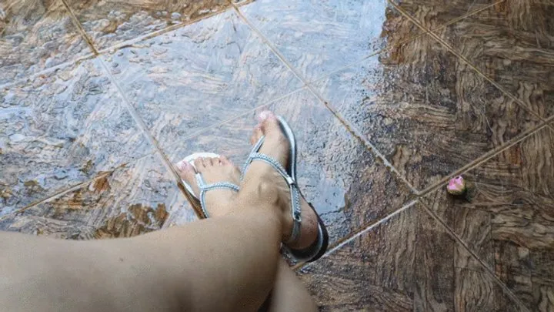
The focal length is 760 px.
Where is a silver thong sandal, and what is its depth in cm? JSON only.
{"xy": [295, 196], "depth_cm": 120.1}
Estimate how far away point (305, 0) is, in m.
1.59
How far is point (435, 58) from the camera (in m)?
1.47
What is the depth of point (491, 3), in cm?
158.5
